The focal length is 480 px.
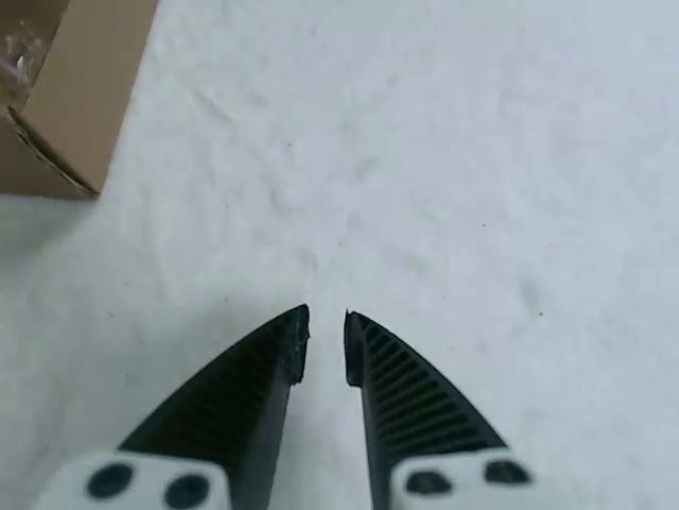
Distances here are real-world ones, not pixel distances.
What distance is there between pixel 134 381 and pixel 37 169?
77 millimetres

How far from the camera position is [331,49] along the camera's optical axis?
0.203 meters

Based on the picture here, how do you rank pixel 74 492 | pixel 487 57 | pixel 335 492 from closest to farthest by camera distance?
pixel 74 492 → pixel 335 492 → pixel 487 57

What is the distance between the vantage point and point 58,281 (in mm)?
172

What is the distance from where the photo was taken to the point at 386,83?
0.198m

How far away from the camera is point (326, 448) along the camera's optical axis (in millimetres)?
153

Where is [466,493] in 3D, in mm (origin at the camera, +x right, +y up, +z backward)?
(17, -35, -71)

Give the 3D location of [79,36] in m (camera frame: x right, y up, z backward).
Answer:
(-0.090, 0.073, -0.159)

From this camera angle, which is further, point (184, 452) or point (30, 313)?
point (30, 313)

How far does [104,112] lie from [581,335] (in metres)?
0.191

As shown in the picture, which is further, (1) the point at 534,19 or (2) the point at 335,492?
(1) the point at 534,19

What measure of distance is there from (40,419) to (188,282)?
0.063m

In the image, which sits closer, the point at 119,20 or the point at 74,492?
the point at 74,492

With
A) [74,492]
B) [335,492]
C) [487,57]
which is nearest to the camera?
[74,492]

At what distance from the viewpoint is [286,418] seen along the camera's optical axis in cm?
15.5

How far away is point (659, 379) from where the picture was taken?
0.524 feet

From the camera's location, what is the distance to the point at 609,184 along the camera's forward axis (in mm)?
184

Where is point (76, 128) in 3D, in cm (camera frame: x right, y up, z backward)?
(-9.2, 4.3, -16.3)

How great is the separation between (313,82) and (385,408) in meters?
0.144

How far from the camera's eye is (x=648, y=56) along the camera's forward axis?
0.677 ft

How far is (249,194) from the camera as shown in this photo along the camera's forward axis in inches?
7.08
